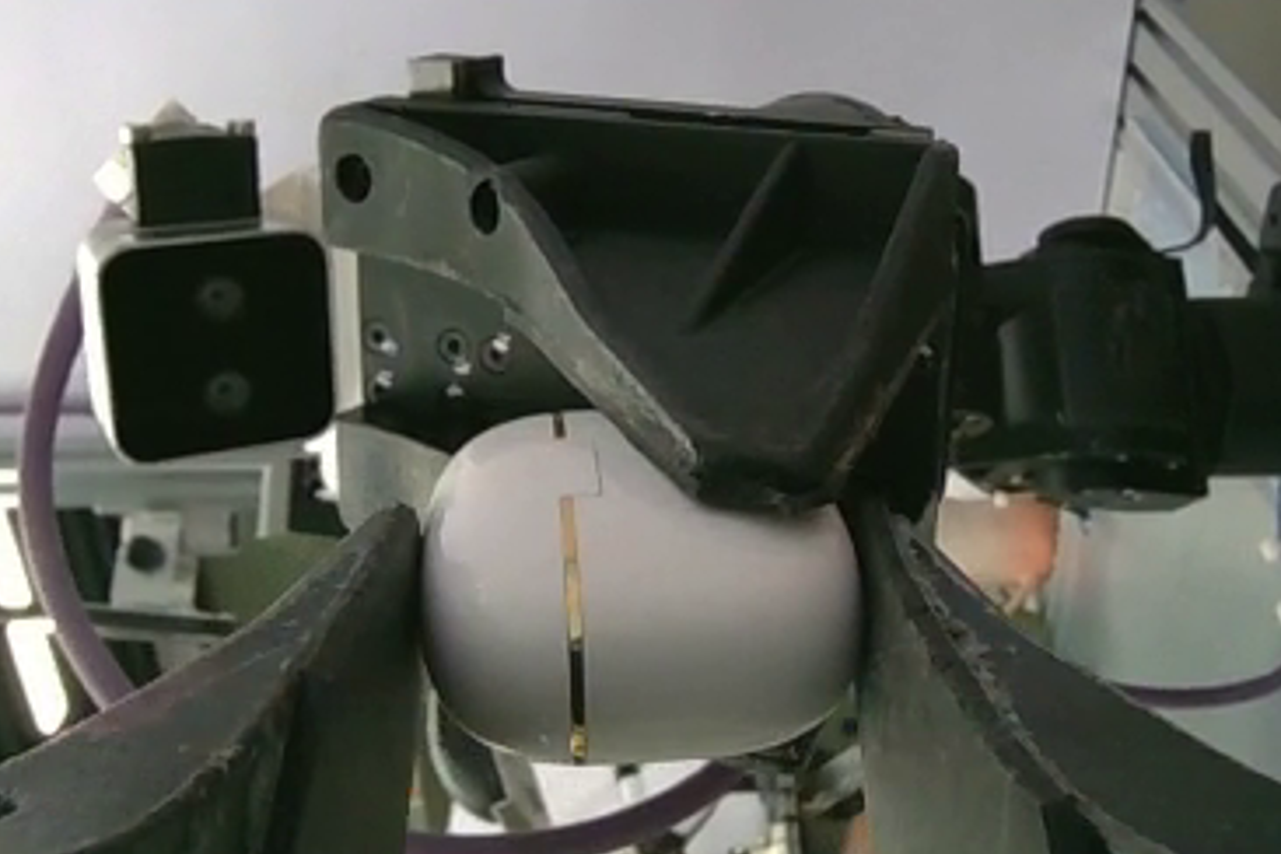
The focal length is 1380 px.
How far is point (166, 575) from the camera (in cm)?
85.5
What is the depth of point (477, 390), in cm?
23.0
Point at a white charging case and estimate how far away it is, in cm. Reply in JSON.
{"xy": [610, 621], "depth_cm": 12.6}
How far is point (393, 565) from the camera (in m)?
0.13
